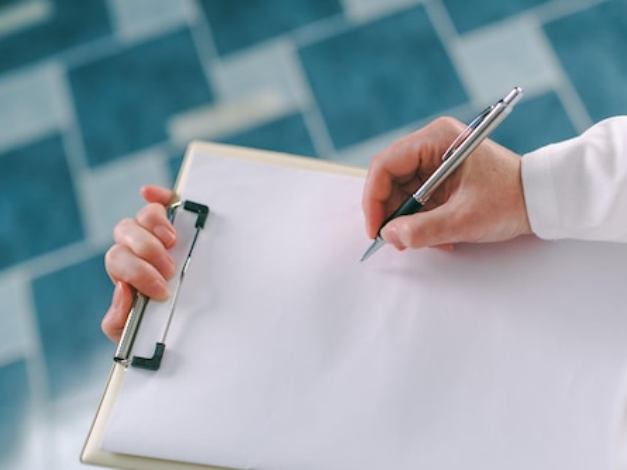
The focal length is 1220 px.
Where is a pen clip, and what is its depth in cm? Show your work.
Position in the image: (468, 131)
Opposite edges: (441, 161), (499, 100)
Size in pixels = sqrt((499 - 441)^2 + (161 - 100)^2) = 84 px
Physical size ≈ 4.9 cm
Distance from the camera = focal length * physical size / size in pixels = 1220 * 4.9 / 84 = 71.2 cm
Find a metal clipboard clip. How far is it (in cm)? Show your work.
Position in the image: (144, 300)
Opposite edges: (131, 366), (197, 203)
Size in pixels = sqrt((197 - 131)^2 + (366 - 203)^2) = 176 px
Physical size ≈ 10.0 cm
Distance from the camera = focal length * physical size / size in pixels = 1220 * 10.0 / 176 = 69.3 cm
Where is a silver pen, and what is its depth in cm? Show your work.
Position in the image: (451, 159)
Opposite edges: (361, 259), (519, 87)
Size in pixels = sqrt((519 - 361)^2 + (259 - 87)^2) = 234 px
Physical size ≈ 13.2 cm
Distance from the camera = focal length * physical size / size in pixels = 1220 * 13.2 / 234 = 68.8 cm
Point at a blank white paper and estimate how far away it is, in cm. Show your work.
Position in the image: (382, 351)
Opposite edges: (145, 317), (615, 389)
Size in pixels = sqrt((615 - 145)^2 + (389 - 317)^2) = 475 px
Physical size ≈ 26.9 cm
Distance from the camera = focal length * physical size / size in pixels = 1220 * 26.9 / 475 = 69.1 cm
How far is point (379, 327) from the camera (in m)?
0.701
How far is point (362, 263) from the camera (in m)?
0.725
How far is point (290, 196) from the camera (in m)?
0.746
